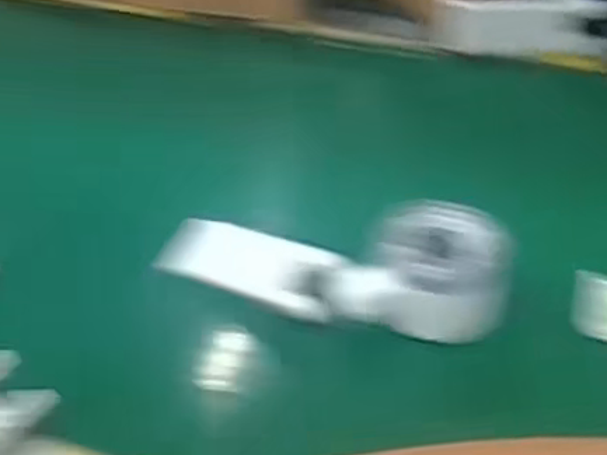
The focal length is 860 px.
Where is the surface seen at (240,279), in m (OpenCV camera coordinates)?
(-0.035, 0.028, 0.472)

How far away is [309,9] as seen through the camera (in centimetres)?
69.5

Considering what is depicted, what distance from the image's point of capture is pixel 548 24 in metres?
0.658

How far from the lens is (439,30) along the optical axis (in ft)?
2.201

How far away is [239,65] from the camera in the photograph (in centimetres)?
72.3

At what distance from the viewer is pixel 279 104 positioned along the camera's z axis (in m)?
0.718

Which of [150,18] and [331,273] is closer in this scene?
[331,273]

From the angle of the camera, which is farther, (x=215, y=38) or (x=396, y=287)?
(x=215, y=38)

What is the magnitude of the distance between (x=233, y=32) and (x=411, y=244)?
0.335 m

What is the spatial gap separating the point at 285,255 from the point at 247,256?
0.84 inches

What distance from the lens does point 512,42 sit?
67.2 cm

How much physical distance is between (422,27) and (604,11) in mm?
130

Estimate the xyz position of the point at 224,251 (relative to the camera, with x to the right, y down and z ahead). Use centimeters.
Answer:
(-4.5, 1.4, 49.0)

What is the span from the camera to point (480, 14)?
662 mm

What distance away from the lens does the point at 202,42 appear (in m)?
0.730

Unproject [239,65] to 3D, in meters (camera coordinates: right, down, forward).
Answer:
(-0.054, -0.136, 0.723)

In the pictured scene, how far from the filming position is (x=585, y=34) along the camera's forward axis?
2.158 ft

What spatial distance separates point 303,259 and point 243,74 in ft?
0.956

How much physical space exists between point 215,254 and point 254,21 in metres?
0.286

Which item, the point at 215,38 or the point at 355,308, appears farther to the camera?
the point at 215,38
